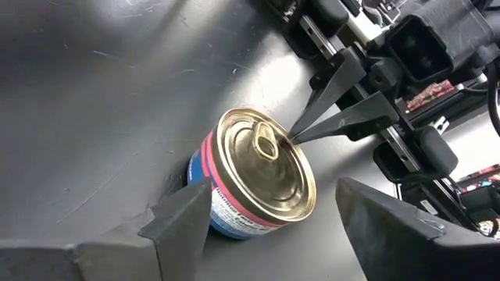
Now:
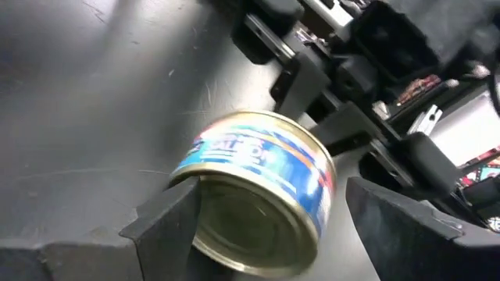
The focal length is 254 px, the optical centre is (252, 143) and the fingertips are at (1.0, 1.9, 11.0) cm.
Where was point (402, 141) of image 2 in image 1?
[415, 131]
